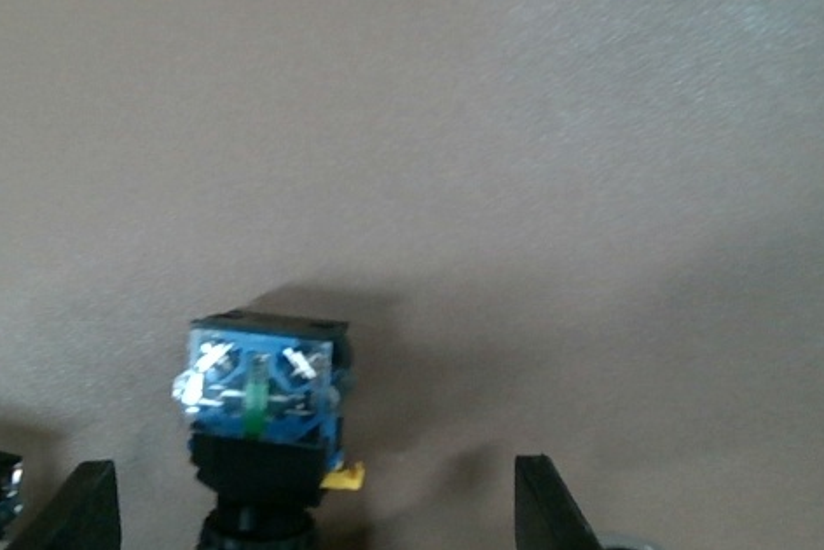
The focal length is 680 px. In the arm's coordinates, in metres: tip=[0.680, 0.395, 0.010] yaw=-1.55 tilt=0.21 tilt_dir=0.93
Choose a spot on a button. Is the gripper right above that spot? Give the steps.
Button: pixel (259, 440)
Going straight down, the gripper lands at: (317, 470)
Gap right in the image ~ -0.009 m
Gap up in the image ~ 0.012 m
Image right, in the arm's axes = (cos(yaw), sin(yaw)) = (cos(-1.55), sin(-1.55)) = (0.021, -1.000)
Image up, in the arm's axes = (-sin(yaw), cos(yaw)) = (1.000, 0.021)
Move = gap right * image right + gap up * image up = -0.009 * (0.021, -1.000) + 0.012 * (1.000, 0.021) = (0.012, 0.009) m
New position = tip + move = (0.680, 0.395) + (0.012, 0.009) = (0.692, 0.404) m
Distance to move = sqrt(0.012**2 + 0.009**2) = 0.015 m
Lined up (within 0.02 m)? 0.015 < 0.02, so yes
